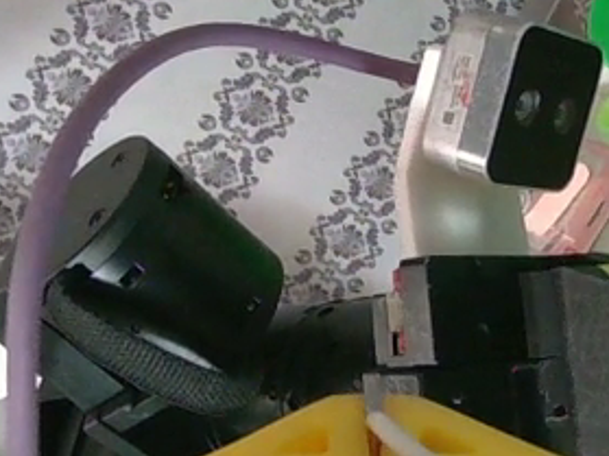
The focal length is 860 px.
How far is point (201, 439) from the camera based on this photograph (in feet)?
0.906

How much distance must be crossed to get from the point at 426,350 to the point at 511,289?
2.8cm

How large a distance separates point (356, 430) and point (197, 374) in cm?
16.1

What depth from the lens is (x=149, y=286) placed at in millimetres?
230

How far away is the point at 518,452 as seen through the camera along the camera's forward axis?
0.258 ft

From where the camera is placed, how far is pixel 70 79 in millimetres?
681

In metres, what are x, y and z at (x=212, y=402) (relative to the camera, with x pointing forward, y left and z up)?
(0.243, 0.025, -0.047)

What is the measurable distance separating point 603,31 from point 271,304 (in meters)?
0.348

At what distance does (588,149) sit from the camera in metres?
0.617

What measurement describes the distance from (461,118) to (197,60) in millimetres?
515

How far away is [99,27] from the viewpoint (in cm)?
67.7

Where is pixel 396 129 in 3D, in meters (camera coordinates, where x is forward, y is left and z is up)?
(0.762, -0.082, 0.088)

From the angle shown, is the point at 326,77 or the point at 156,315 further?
the point at 326,77

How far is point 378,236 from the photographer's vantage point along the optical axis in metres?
0.779

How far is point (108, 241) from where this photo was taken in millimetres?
224

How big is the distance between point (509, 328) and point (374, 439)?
12.6 centimetres

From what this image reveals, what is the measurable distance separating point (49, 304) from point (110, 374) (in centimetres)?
3.0

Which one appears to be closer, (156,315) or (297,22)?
(156,315)

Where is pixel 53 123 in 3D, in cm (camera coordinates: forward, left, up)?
(68.5, 19.7, 8.4)

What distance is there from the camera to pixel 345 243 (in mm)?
772
